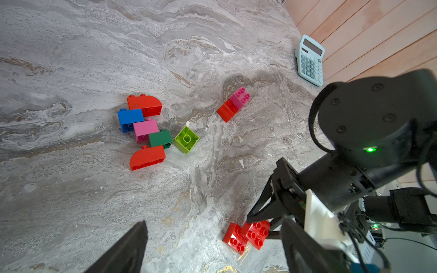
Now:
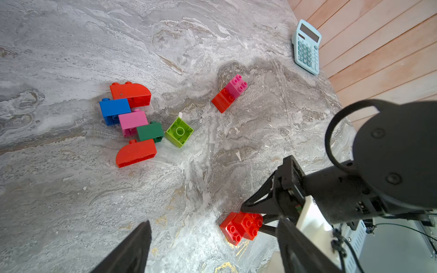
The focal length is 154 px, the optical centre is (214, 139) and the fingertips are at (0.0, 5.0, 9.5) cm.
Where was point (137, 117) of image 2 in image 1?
[149, 125]
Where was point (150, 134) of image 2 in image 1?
[160, 140]
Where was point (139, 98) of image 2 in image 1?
[151, 109]
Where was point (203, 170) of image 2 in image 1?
[208, 175]
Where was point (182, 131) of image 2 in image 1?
[189, 139]
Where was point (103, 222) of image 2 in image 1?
[115, 219]
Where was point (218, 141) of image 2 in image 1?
[222, 148]
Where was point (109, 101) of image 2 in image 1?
[126, 111]
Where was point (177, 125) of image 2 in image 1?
[184, 133]
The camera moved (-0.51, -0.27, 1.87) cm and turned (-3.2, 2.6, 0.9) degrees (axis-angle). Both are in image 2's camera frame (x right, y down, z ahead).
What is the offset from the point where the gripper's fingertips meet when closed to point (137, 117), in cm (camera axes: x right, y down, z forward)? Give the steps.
Match in image 1: (149, 125)
Lens distortion: small
With the camera's turn undone = (149, 125) rotated by (3.2, -2.6, -0.9) degrees = (140, 117)
Disparity in x = 140 - 137 = 3 px, too small to triangulate
Depth by eye: about 20.2 cm
Right of the camera = (x - centre x) * depth / focal length = (137 - 214) * 20.2 / 154 = -10.1 cm
Down from the camera = (y - centre y) * depth / focal length = (117 - 139) * 20.2 / 154 = -2.9 cm
Offset = (right, down, depth) - fingertips = (-10.1, -2.9, 20.2) - (0.0, 5.0, 9.5) = (-10.1, -7.9, 10.7) cm
Would the fingertips close on that exact spot? no
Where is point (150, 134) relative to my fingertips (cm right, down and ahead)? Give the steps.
Match in image 1: (160, 140)
Lens distortion: small
With the camera's turn undone = (160, 140) rotated by (3.2, -2.6, -0.9) degrees = (152, 132)
Disparity in x = 152 - 150 = 2 px, too small to triangulate
Depth by eye: about 20.3 cm
Right of the camera = (x - centre x) * depth / focal length = (150 - 214) * 20.3 / 154 = -8.4 cm
Down from the camera = (y - centre y) * depth / focal length = (134 - 139) * 20.3 / 154 = -0.7 cm
Offset = (right, down, depth) - fingertips = (-8.4, -0.7, 20.3) - (0.0, 5.0, 9.5) = (-8.4, -5.7, 10.8) cm
Would the fingertips close on that exact spot? no
